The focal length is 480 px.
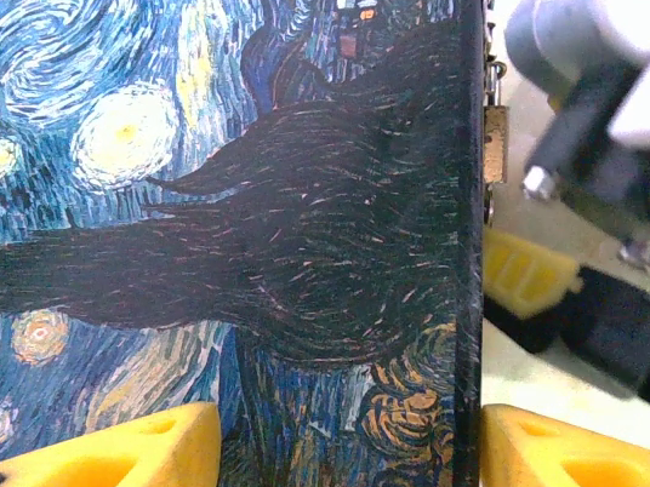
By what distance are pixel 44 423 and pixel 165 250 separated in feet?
0.159

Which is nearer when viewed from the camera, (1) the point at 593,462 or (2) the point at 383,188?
(1) the point at 593,462

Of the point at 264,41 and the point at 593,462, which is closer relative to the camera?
the point at 593,462

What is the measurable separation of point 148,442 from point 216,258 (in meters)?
0.040

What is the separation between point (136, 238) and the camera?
107 mm

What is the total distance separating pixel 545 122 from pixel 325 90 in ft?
0.403

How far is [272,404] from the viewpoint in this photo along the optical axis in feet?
0.320

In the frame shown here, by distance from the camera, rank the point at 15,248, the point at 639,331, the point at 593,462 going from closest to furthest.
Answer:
the point at 593,462, the point at 639,331, the point at 15,248

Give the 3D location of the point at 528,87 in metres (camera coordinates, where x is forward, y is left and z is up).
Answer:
(0.193, -0.083, 0.064)

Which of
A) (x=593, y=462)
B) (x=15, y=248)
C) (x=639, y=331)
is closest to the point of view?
(x=593, y=462)

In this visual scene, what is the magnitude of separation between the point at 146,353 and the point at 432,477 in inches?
2.55

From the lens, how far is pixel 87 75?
113 mm

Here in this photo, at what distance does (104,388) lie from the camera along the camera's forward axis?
0.106 meters

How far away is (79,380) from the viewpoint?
108 mm

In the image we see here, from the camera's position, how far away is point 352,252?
0.096 metres

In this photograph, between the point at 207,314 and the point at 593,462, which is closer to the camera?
the point at 593,462

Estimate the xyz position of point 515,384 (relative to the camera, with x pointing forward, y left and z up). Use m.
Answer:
(0.159, -0.065, -0.048)

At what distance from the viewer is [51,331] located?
0.362 feet

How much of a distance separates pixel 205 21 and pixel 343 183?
0.161ft

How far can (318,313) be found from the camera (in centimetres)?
9.7

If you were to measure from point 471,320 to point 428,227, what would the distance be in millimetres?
20

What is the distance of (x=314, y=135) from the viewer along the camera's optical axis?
0.330 feet

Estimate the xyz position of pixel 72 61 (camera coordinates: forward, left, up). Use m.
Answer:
(0.114, 0.060, 0.043)
